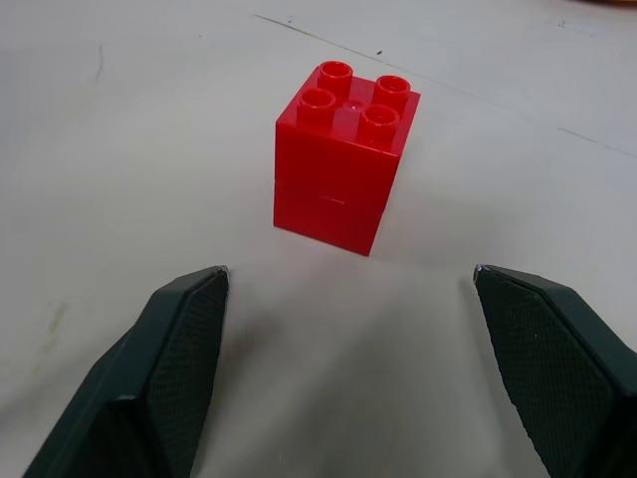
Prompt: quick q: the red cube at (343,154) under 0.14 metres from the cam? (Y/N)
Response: Y

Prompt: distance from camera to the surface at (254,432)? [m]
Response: 0.08 metres

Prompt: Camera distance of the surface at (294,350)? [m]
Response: 0.09 metres

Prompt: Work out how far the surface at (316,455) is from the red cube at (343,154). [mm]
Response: 65 millimetres

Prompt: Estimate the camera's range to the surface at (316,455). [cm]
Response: 8 centimetres

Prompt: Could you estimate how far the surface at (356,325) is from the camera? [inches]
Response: 4 inches

